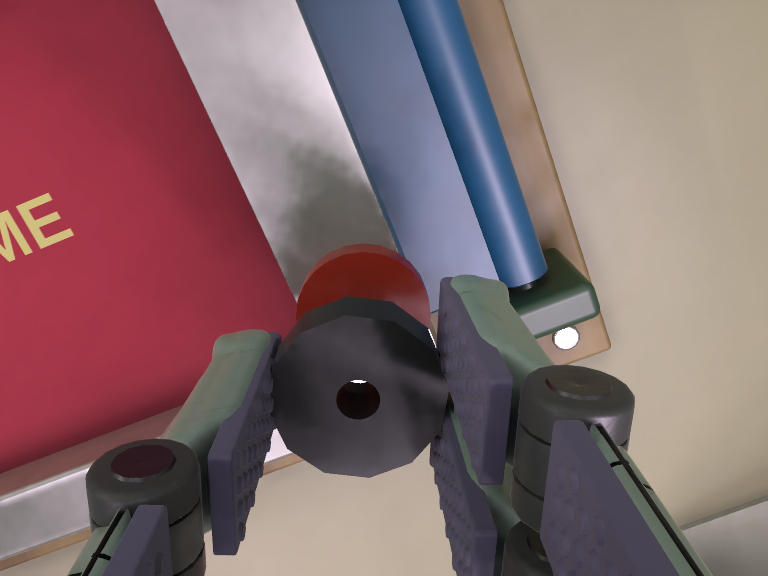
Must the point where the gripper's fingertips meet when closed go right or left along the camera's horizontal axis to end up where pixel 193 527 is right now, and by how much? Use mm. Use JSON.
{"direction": "left", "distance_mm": 21}

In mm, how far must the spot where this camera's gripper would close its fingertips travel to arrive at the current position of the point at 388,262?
47

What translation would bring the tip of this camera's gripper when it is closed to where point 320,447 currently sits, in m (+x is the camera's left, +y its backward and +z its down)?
(0.008, -0.007, 0.008)

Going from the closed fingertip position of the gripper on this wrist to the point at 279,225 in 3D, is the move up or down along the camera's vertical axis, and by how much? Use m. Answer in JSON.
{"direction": "up", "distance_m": 0.040}

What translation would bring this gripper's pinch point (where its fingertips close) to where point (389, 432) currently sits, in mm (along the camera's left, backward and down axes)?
(-6, -6, 5)

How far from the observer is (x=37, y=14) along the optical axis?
0.167 metres

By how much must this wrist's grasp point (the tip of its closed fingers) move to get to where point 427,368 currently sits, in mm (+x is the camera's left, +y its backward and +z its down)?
(-13, -2, -8)

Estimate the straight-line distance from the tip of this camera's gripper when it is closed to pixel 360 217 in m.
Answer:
0.058

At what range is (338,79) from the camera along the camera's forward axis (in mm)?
185

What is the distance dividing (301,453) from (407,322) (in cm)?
3.4

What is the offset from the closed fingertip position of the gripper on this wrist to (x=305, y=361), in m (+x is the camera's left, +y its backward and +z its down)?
(0.010, -0.001, -0.010)

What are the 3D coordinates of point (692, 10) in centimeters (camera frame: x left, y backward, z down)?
(-10.4, -22.5, -9.3)

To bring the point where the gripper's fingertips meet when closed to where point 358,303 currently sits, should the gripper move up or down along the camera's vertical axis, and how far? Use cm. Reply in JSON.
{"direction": "up", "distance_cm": 2.1}

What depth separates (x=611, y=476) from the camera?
72 millimetres

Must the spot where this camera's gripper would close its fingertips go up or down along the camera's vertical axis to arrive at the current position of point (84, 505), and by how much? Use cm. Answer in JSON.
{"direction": "down", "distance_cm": 3.9}

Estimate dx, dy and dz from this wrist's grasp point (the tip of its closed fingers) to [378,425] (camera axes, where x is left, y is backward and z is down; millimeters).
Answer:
(-4, -6, 4)

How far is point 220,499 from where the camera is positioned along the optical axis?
0.324 feet

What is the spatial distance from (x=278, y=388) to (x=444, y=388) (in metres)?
0.033

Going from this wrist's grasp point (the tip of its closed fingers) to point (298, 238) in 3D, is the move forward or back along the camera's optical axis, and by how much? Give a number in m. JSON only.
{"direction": "forward", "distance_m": 0.042}

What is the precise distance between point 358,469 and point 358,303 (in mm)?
34
